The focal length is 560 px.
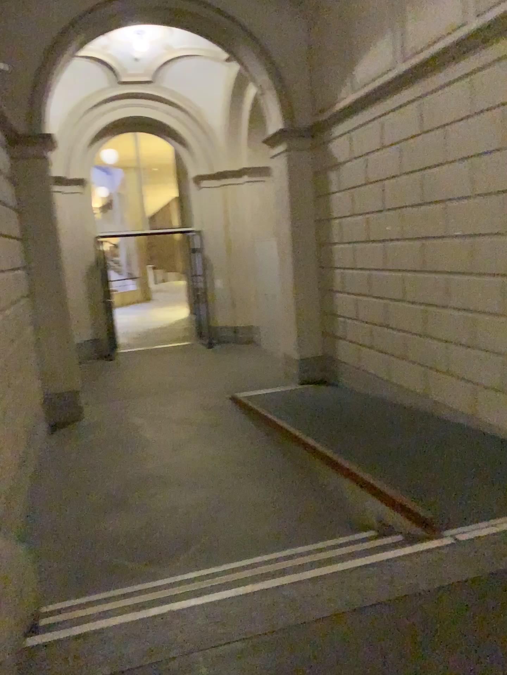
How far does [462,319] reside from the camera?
14.5 feet

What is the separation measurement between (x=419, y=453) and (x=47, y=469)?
3090mm

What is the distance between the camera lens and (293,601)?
2.22 m

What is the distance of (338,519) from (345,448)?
63 centimetres

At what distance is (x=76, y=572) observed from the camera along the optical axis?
10.7ft

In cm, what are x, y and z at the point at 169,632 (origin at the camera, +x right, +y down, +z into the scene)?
(-31, 114, 210)

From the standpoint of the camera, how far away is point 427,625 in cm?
205

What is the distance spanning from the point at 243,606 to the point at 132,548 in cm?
147

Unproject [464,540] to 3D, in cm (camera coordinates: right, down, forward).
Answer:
(97, 96, 256)

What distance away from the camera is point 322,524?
11.6 feet

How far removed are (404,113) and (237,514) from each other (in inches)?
140

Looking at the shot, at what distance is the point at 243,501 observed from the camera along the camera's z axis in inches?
159

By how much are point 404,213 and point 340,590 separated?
356 centimetres

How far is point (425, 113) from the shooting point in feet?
14.8

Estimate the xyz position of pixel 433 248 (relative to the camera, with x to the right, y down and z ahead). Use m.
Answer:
(1.50, -0.68, 4.65)

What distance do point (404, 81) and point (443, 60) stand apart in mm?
548

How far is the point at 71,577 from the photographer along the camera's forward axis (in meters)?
3.21

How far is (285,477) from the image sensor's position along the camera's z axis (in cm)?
437
